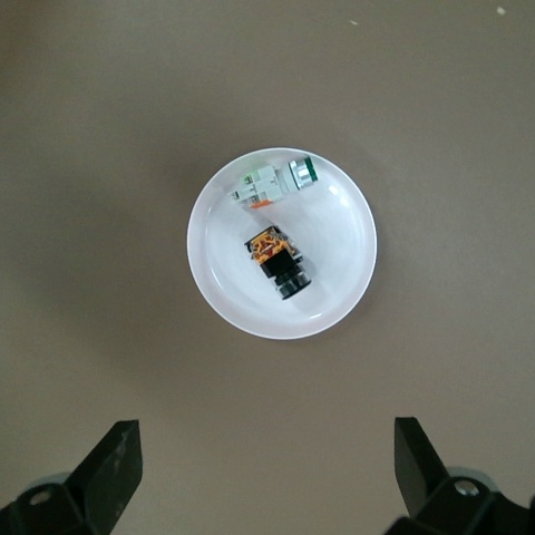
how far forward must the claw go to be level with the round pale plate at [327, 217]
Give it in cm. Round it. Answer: Around 26 cm forward.
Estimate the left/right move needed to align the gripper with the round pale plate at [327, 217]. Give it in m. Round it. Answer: 0.04 m to the right, roughly.
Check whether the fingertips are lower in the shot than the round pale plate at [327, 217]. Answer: Yes.
